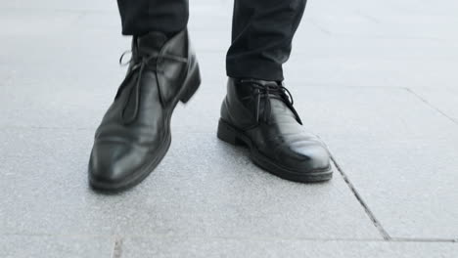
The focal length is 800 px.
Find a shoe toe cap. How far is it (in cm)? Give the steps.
Location: (113, 164)
Edge pixels: (89, 173), (140, 152)
Span in pixels = sqrt((140 - 89)^2 + (173 - 152)^2) = 55 px
Actual span ≈ 8.1 cm
Distance from the camera = focal length * actual span / span in pixels = 800 * 8.1 / 55 = 117.8 cm
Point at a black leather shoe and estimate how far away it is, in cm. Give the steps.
Location: (144, 111)
Edge pixels: (107, 190), (185, 29)
Span in pixels = sqrt((185 - 107)^2 + (190 - 29)^2) = 179 px
Actual span ≈ 27.8 cm
Distance from the camera = focal length * actual span / span in pixels = 800 * 27.8 / 179 = 124.2 cm
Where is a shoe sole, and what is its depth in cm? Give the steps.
Location: (160, 151)
Edge pixels: (115, 192), (200, 75)
Span in pixels = sqrt((200 - 115)^2 + (192 - 75)^2) = 145 px
Actual span ≈ 22.2 cm
Distance from the camera = focal length * actual span / span in pixels = 800 * 22.2 / 145 = 122.5 cm
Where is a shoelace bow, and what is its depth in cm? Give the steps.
Location: (137, 83)
Edge pixels: (121, 119), (156, 53)
Span in pixels = sqrt((156 - 121)^2 + (119 - 53)^2) = 75 px
Actual span ≈ 11.8 cm
Distance from the camera = focal length * actual span / span in pixels = 800 * 11.8 / 75 = 125.9 cm
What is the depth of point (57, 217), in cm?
110.6
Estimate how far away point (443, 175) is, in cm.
130.0
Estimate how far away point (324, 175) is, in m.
1.243
